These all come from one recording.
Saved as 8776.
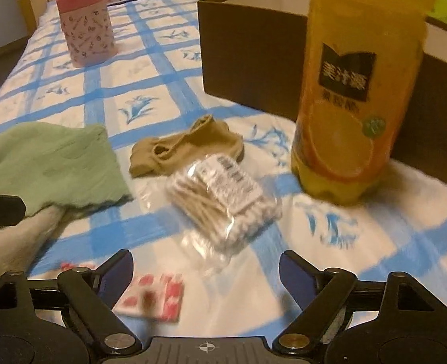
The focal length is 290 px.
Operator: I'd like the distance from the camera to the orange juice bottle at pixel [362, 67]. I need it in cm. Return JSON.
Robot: {"estimate_cm": 15.6}
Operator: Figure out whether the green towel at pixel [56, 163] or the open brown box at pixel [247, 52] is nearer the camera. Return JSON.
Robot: {"estimate": "green towel"}
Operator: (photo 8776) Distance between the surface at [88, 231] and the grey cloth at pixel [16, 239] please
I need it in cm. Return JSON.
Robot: {"estimate_cm": 6.0}
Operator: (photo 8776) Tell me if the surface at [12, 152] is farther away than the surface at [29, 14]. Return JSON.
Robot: {"estimate": false}
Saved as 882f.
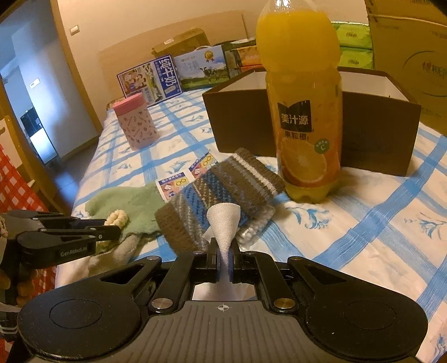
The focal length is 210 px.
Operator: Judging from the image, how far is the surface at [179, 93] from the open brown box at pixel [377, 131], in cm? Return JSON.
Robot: {"estimate_cm": 94.2}
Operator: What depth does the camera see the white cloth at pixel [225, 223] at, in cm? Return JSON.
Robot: {"estimate_cm": 13.0}
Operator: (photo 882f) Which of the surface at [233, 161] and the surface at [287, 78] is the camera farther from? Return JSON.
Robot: {"estimate": "surface at [233, 161]"}
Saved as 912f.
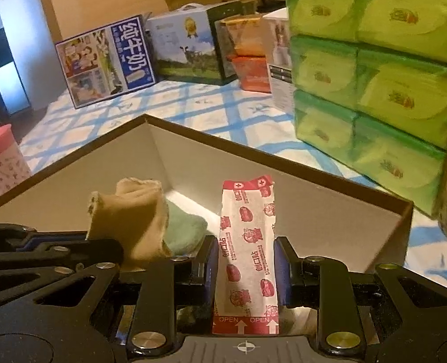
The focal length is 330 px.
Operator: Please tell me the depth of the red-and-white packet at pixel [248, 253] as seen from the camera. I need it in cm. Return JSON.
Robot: {"estimate_cm": 14.7}
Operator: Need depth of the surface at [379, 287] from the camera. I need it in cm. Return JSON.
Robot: {"estimate_cm": 7.9}
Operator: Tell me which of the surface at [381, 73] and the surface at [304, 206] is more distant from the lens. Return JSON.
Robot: {"estimate": "surface at [381, 73]"}
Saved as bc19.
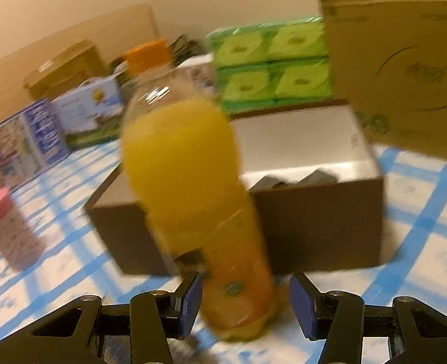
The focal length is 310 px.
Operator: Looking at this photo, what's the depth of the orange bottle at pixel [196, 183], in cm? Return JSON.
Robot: {"estimate_cm": 20.6}
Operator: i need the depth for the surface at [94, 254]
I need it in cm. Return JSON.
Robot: {"estimate_cm": 47.2}
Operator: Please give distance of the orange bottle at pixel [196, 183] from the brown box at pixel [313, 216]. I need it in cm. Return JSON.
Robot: {"estimate_cm": 13.7}
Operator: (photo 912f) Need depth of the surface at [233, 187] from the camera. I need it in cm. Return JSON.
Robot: {"estimate_cm": 17.1}
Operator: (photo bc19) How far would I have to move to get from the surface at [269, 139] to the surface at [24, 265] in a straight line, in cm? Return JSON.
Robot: {"estimate_cm": 49.5}
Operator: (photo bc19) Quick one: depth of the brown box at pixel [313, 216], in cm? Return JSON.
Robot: {"estimate_cm": 29.0}
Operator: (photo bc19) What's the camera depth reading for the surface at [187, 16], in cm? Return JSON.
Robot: {"estimate_cm": 158.2}
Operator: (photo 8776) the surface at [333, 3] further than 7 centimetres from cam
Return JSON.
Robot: {"estimate": true}
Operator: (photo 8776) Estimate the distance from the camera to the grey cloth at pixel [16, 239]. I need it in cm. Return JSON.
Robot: {"estimate_cm": 18.4}
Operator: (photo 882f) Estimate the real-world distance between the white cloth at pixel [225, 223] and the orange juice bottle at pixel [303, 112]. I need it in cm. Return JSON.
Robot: {"estimate_cm": 13.3}
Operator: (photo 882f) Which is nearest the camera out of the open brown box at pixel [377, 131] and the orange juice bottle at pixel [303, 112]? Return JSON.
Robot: {"estimate": "orange juice bottle"}
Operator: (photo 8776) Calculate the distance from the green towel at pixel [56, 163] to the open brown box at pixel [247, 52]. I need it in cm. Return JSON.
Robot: {"estimate_cm": 21.4}
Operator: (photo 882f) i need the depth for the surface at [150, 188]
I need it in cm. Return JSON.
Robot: {"estimate_cm": 28.7}
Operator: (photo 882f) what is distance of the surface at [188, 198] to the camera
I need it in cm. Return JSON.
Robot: {"estimate_cm": 24.0}
